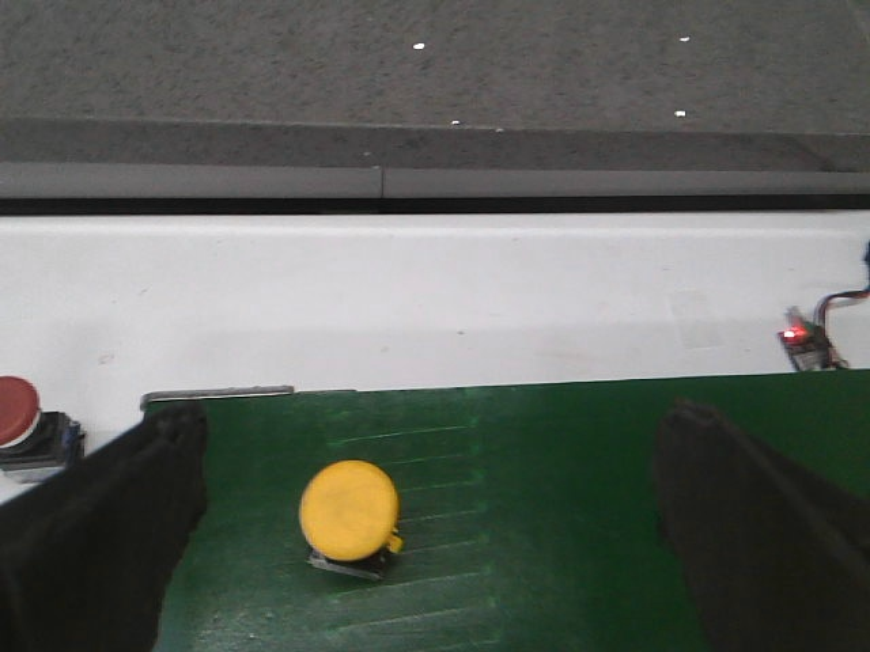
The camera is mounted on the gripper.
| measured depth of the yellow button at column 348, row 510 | 273 mm |
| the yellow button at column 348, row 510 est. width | 40 mm |
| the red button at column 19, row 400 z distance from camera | 342 mm |
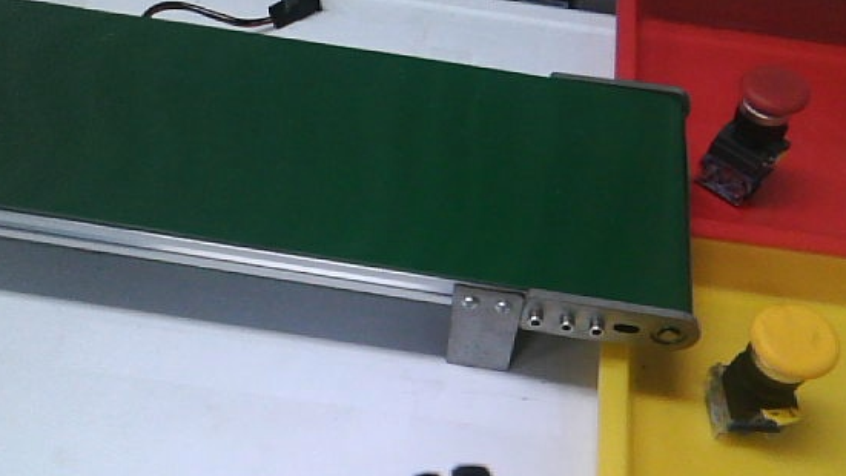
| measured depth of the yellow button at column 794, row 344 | 329 mm |
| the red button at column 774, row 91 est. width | 36 mm |
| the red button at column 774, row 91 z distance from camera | 417 mm |
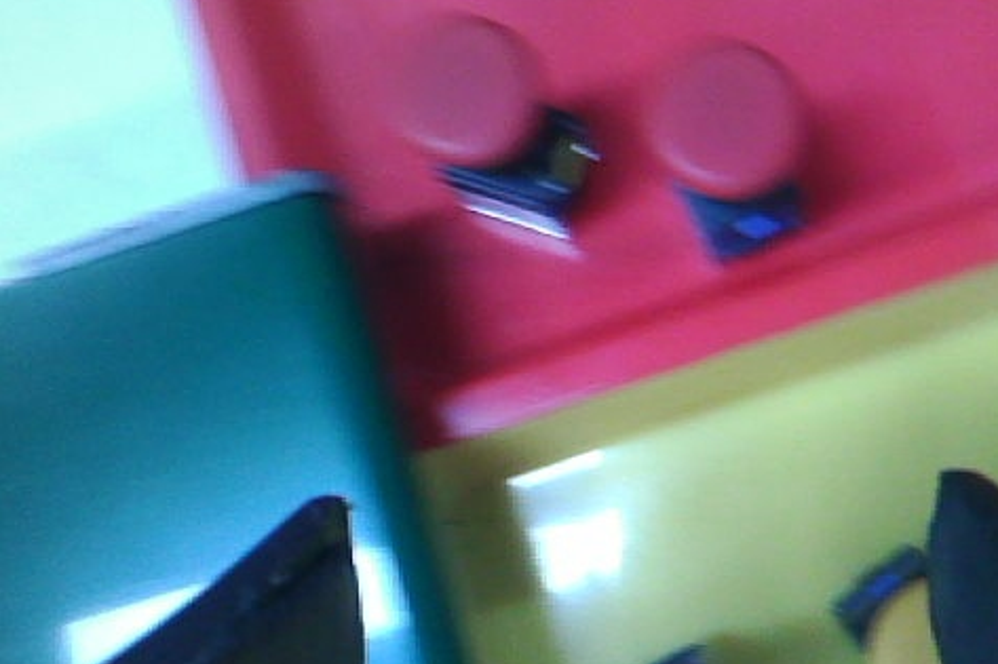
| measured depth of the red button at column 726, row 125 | 246 mm |
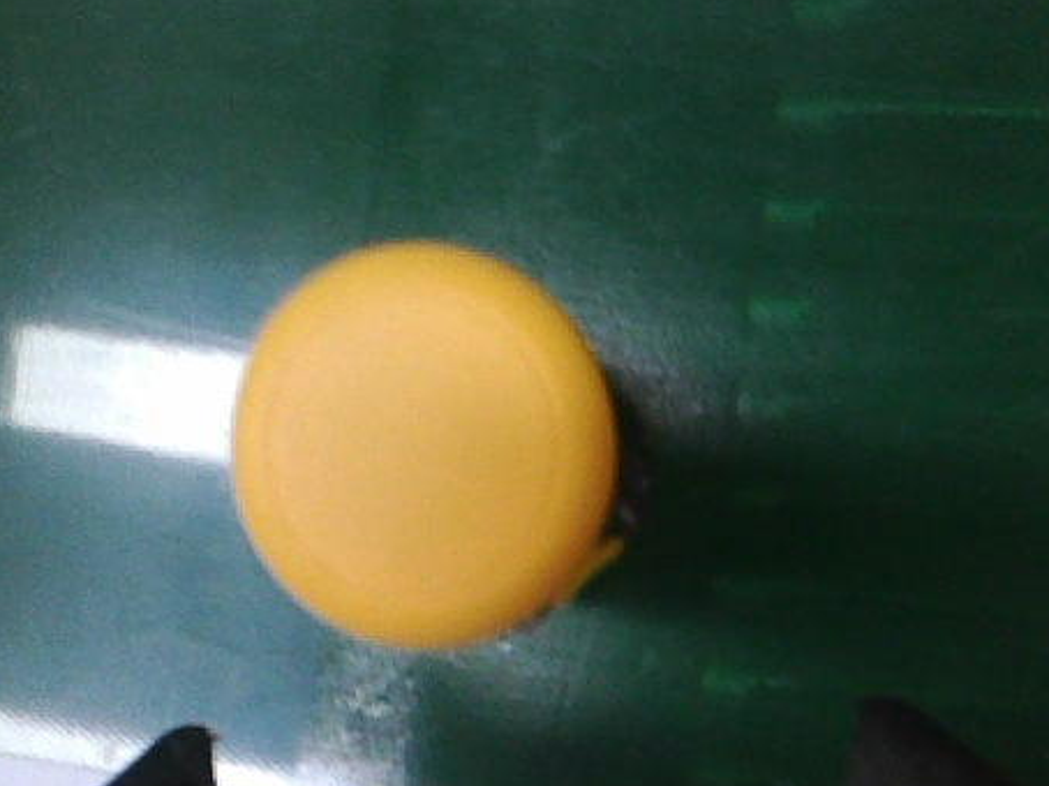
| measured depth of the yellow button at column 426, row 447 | 103 mm |
